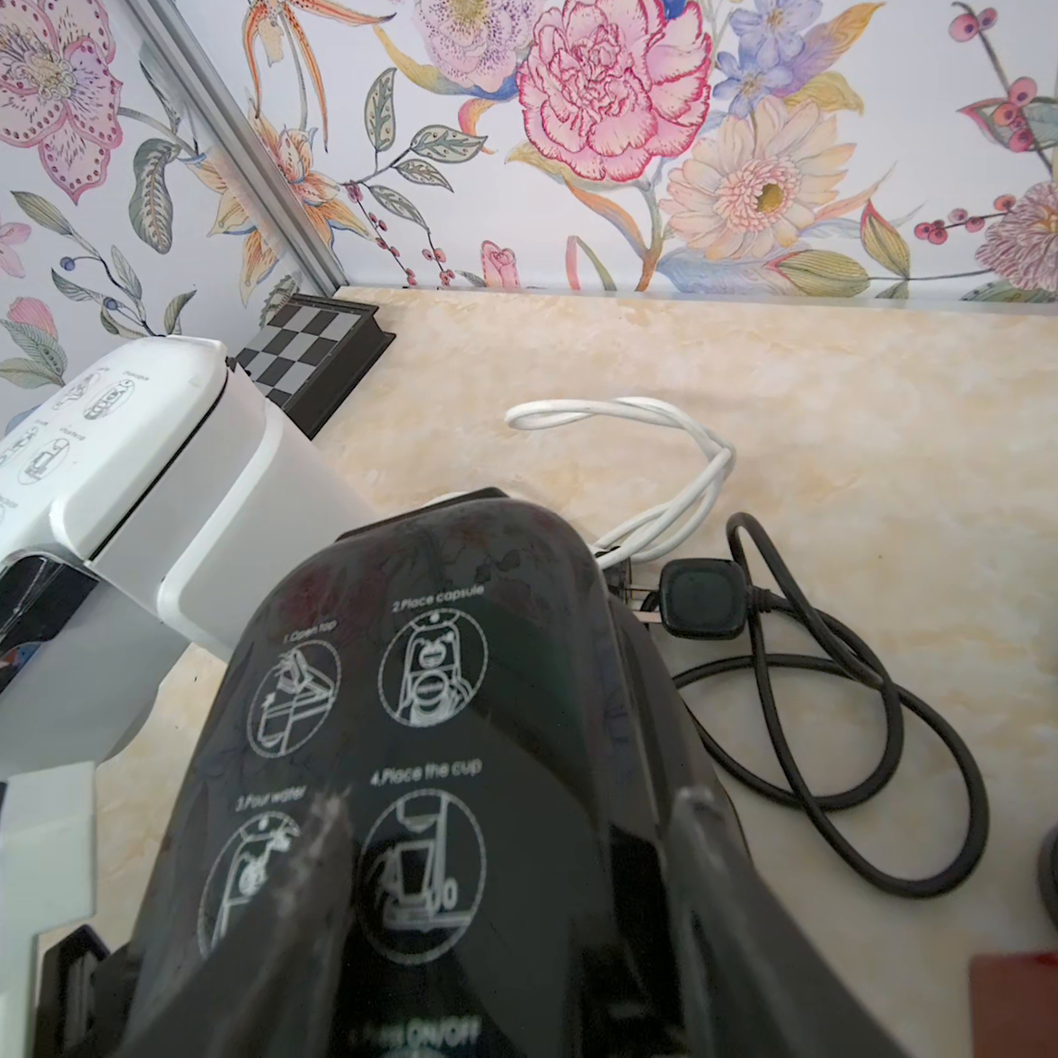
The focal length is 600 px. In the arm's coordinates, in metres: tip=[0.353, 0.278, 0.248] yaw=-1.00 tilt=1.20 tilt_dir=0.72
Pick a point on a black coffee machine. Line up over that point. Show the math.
Black coffee machine: at (458, 872)
Where the gripper would land: (511, 840)
Gap right in the picture ≈ -0.005 m
Gap up in the picture ≈ -0.005 m
Picture right, in the arm's axes = (cos(yaw), sin(yaw)) = (cos(-1.00), sin(-1.00)) = (0.540, -0.841)
Picture up, in the arm's axes = (-sin(yaw), cos(yaw)) = (0.841, 0.540)
Move = gap right × picture right + gap up × picture up = -0.005 × (0.540, -0.841) + (-0.005) × (0.841, 0.540) = (-0.007, 0.002) m
Target = tip + move = (0.353, 0.278) + (-0.007, 0.002) = (0.346, 0.280) m
Length of the move = √((-0.007)² + 0.002²) = 0.007 m
Lined up already (within 0.02 m)? 0.007 < 0.02, so yes
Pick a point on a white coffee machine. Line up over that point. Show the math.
White coffee machine: at (117, 535)
Where the gripper would land: (511, 840)
Gap right in the picture ≈ -0.164 m
Gap up in the picture ≈ 0.111 m
Picture right, in the arm's axes = (cos(yaw), sin(yaw)) = (cos(-1.00), sin(-1.00)) = (0.540, -0.841)
Picture up, in the arm's axes = (-sin(yaw), cos(yaw)) = (0.841, 0.540)
Move = gap right × picture right + gap up × picture up = -0.164 × (0.540, -0.841) + 0.111 × (0.841, 0.540) = (0.005, 0.198) m
Target = tip + move = (0.353, 0.278) + (0.005, 0.198) = (0.358, 0.476) m
Length of the move = √(0.005² + 0.198²) = 0.198 m
Lined up already (within 0.02 m)? 0.198 ≥ 0.02, so no
